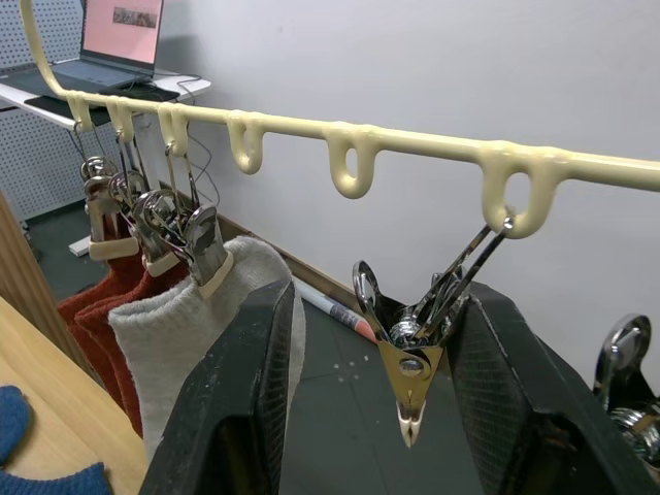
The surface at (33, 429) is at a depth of 29.7 cm.
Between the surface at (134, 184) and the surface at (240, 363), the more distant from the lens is the surface at (134, 184).
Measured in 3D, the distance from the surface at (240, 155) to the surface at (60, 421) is 31.4 cm.
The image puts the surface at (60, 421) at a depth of 30.3 cm.
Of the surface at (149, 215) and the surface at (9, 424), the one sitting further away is the surface at (9, 424).
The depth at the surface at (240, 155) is 10.4 cm.
